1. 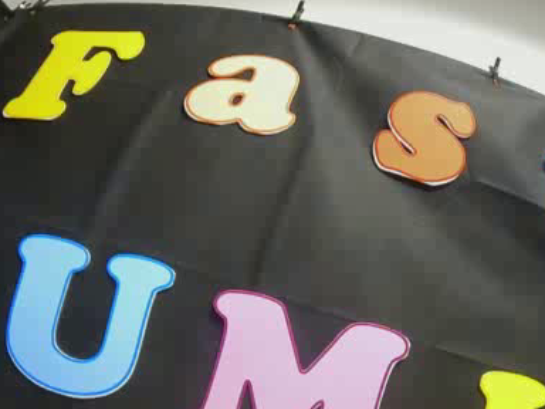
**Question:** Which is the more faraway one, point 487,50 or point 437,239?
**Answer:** point 487,50

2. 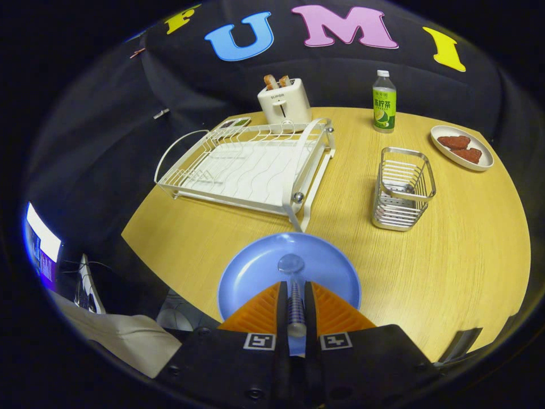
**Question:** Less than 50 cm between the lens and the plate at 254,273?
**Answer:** yes

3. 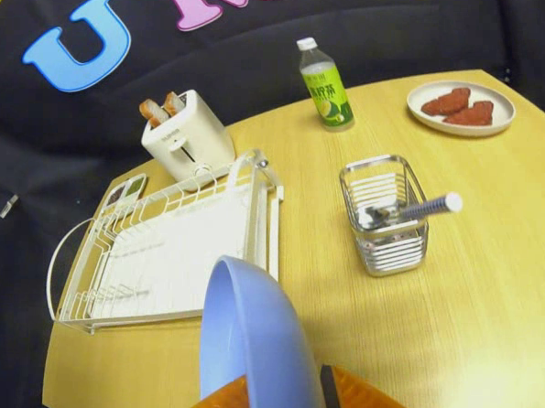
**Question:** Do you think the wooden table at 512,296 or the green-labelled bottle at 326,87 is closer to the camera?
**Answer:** wooden table

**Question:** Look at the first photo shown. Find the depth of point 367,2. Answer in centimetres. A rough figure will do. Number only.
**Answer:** 111

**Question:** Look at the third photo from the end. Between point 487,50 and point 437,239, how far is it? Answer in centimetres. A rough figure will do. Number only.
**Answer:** 64

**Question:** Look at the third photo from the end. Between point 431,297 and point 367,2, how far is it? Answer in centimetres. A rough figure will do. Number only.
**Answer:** 89

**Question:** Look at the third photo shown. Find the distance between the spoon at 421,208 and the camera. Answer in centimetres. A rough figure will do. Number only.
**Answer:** 21

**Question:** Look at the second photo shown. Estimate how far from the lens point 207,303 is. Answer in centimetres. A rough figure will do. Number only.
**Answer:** 26

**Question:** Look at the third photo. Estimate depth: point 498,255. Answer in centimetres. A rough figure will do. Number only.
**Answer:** 25

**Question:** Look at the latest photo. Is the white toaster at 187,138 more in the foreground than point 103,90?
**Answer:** yes

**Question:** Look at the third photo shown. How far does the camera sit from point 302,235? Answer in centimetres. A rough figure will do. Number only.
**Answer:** 39

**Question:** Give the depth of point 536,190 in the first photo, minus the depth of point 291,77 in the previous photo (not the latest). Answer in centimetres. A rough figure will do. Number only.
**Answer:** 29

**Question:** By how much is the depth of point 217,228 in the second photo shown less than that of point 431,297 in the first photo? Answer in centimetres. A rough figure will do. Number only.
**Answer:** 39

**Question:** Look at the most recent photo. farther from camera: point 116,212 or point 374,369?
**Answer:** point 116,212

